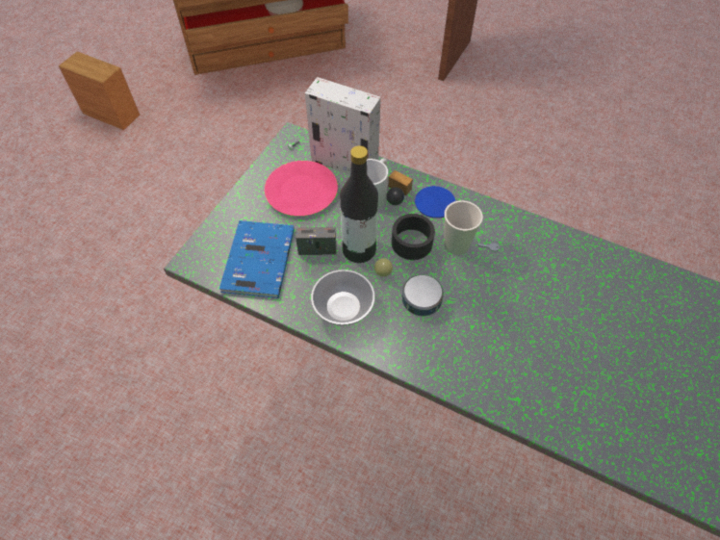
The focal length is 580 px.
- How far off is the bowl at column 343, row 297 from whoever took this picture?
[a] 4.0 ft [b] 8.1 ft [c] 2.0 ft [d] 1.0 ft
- [a]
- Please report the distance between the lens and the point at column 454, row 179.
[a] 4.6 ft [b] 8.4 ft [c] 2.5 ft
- [b]
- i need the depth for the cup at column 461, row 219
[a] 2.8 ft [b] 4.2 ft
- [b]
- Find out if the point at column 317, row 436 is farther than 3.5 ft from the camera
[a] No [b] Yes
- [b]
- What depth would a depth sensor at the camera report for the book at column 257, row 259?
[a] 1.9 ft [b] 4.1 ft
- [b]
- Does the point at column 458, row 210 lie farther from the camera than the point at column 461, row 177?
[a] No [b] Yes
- [a]
